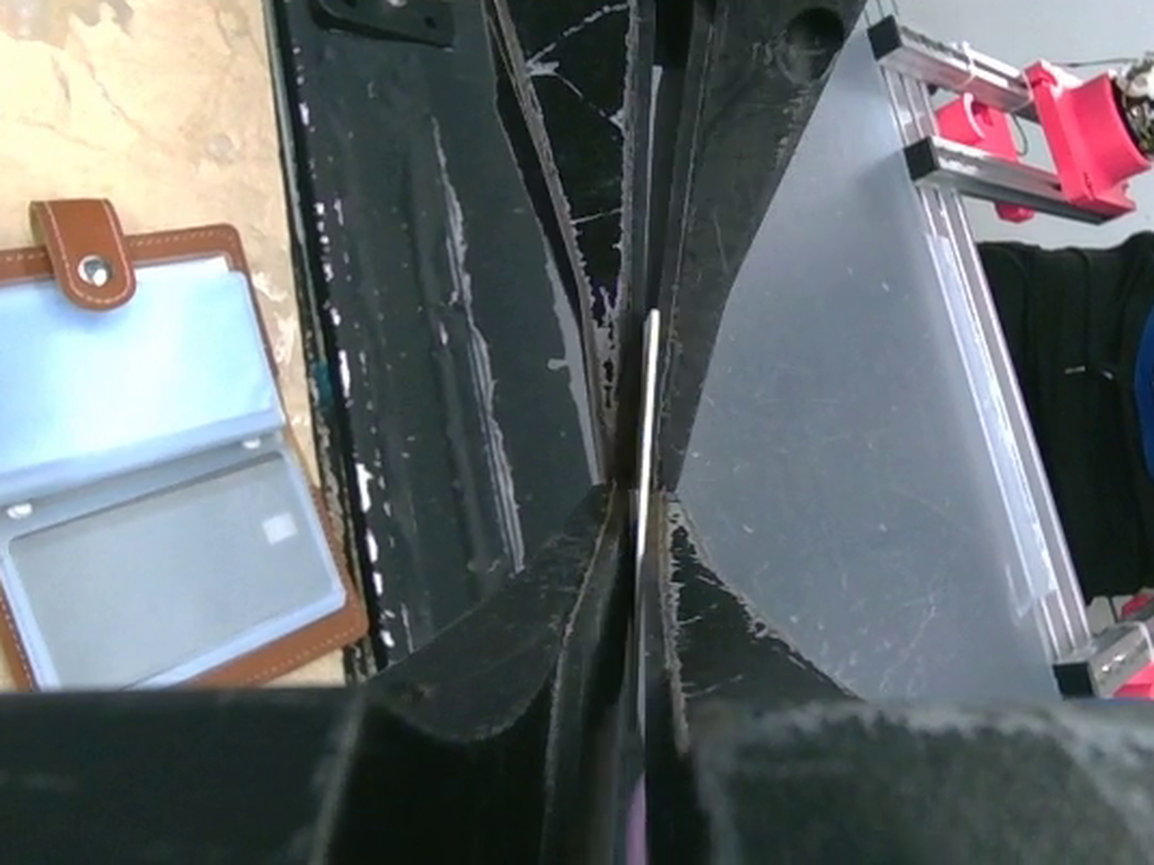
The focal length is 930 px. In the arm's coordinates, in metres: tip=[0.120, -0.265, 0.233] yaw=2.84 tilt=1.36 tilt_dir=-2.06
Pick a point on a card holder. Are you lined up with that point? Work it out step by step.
Card holder: pixel (141, 529)
Where the gripper would land if lowered vertically: (209, 651)
Offset right in the image ≈ -0.028 m
Offset up in the image ≈ 0.033 m
Image right, in the arm's axes = (cos(yaw), sin(yaw)) = (cos(2.84), sin(2.84)) = (-0.955, 0.297)
Image up, in the arm's axes = (-sin(yaw), cos(yaw)) = (-0.297, -0.955)
Move = offset right × image right + offset up × image up = -0.028 × (-0.955, 0.297) + 0.033 × (-0.297, -0.955) = (0.017, -0.040) m
Target = tip + move = (0.120, -0.265) + (0.017, -0.040) = (0.137, -0.305) m
Distance to move = √(0.017² + (-0.040)²) = 0.043 m
Lined up (within 0.02 m)? 0.043 ≥ 0.02, so no
